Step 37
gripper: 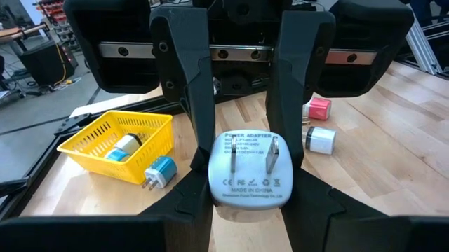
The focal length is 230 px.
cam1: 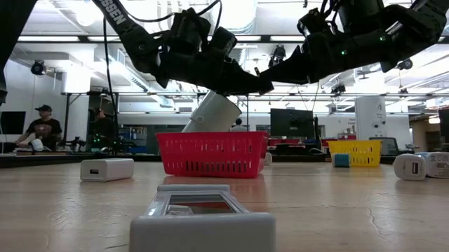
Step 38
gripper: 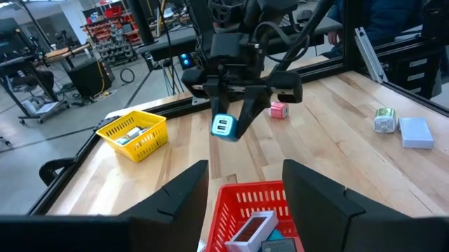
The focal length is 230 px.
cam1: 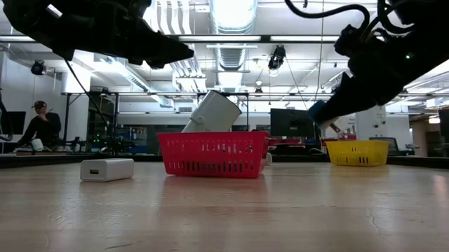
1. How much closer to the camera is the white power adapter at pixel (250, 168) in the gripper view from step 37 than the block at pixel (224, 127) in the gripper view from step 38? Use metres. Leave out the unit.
0.235
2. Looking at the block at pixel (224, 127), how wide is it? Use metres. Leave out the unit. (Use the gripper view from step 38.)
0.034
